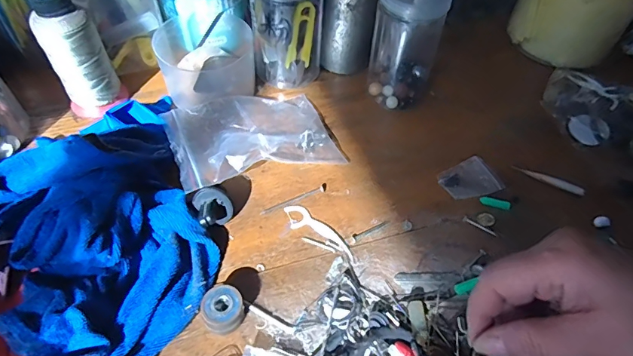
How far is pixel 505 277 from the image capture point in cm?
21.7

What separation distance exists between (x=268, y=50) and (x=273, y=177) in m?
0.137

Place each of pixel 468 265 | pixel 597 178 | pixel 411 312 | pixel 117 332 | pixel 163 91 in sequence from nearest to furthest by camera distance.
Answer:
pixel 117 332 → pixel 411 312 → pixel 468 265 → pixel 597 178 → pixel 163 91

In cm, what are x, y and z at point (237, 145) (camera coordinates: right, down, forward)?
(-7.1, -3.0, 38.6)

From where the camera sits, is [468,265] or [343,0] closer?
[468,265]

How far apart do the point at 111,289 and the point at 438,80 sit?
1.264 ft

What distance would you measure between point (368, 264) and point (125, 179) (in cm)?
20.3

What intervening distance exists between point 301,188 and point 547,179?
230 mm

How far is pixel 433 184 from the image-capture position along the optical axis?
1.310 feet

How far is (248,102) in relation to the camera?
1.419 ft

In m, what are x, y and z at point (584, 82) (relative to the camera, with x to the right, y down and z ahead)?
(0.295, -0.105, 0.470)

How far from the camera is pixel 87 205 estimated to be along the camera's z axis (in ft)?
0.986

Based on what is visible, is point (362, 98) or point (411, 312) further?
point (362, 98)

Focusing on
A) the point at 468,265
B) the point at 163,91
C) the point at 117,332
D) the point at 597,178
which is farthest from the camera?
the point at 163,91

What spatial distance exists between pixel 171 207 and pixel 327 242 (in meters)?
0.130

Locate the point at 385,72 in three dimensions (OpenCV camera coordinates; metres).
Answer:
(0.075, -0.114, 0.464)

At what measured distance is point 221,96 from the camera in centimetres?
42.7

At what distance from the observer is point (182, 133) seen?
0.392 meters

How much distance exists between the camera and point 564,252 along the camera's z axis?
20.5 cm

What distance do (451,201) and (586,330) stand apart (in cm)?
19.5

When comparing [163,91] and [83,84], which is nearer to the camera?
[83,84]

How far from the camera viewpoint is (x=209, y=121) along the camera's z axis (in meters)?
0.415

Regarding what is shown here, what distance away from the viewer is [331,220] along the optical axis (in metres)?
0.374
